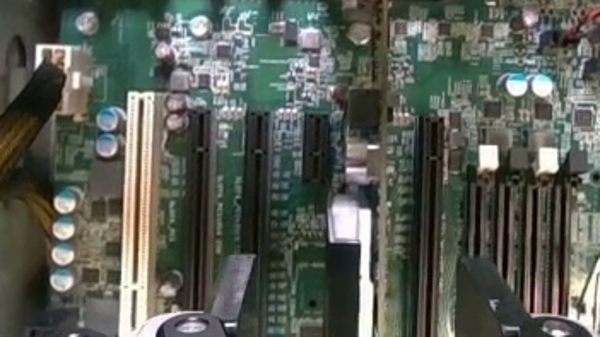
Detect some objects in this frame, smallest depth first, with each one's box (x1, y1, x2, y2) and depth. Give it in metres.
- black RAM slot: [303, 113, 332, 185], 0.237 m
- black RAM slot: [183, 109, 217, 310], 0.240 m

